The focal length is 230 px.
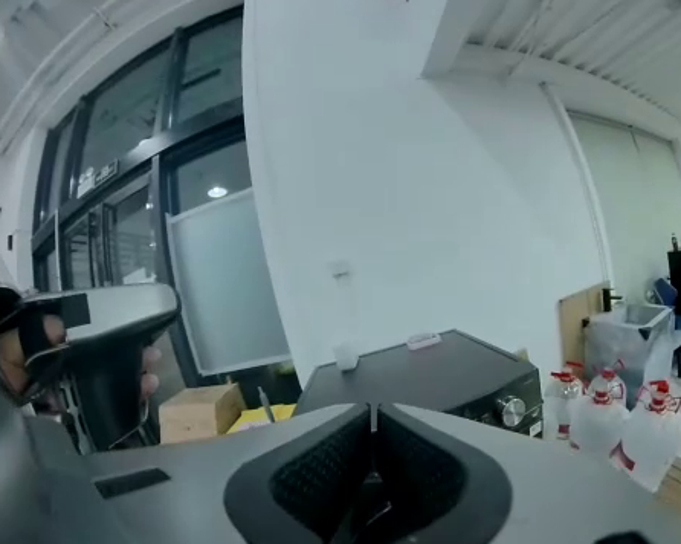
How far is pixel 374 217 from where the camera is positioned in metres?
1.160

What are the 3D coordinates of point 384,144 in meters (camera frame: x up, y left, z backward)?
(0.702, -0.220, -1.173)

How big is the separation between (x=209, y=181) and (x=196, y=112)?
1.824 feet

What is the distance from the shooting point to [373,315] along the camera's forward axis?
1143 mm

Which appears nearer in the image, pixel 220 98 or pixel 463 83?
pixel 463 83

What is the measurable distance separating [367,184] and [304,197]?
0.331 metres

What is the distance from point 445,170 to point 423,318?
825mm

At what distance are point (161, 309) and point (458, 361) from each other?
62.4 cm

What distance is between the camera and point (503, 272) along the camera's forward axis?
43.16 inches

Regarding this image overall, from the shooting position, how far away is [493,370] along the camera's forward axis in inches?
16.58

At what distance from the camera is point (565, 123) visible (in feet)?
3.573

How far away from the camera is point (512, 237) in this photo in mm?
1101

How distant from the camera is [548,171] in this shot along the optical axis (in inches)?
43.44

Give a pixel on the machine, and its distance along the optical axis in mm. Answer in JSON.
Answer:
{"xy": [429, 375], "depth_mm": 516}

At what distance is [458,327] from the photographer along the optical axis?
3.617 ft

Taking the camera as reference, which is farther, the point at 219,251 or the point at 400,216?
the point at 219,251

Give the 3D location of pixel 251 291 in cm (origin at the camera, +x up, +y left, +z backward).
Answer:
(-12.1, 59.8, -152.2)

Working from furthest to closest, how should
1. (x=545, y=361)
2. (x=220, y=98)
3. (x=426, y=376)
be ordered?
(x=220, y=98)
(x=545, y=361)
(x=426, y=376)

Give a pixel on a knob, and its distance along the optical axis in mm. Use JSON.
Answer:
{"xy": [513, 414], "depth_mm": 327}
